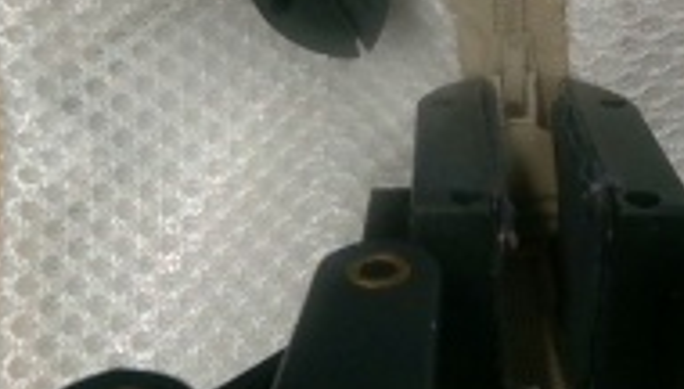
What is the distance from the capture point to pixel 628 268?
70 millimetres

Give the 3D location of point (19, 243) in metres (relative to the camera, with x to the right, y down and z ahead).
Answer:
(-0.047, 0.007, 0.125)

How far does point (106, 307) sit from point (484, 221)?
0.199ft

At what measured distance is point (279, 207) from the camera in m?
0.11

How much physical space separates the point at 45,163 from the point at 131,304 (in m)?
0.03

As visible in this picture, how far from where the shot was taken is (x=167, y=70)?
0.13 metres

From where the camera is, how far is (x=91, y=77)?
0.419ft

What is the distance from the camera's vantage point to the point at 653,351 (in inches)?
2.87

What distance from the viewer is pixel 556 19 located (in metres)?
0.10

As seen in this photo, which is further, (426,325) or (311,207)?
(311,207)

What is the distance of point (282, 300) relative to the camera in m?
0.11

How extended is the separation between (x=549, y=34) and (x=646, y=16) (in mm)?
16

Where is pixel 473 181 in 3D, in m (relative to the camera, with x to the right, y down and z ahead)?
(0.013, -0.001, 0.074)

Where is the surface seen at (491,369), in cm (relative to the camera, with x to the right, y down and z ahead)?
(1.5, 1.7, 7.6)

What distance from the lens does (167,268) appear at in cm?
11.2

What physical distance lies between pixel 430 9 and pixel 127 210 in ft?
0.19

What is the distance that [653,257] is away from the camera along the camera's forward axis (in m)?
0.07

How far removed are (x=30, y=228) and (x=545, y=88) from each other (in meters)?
0.08
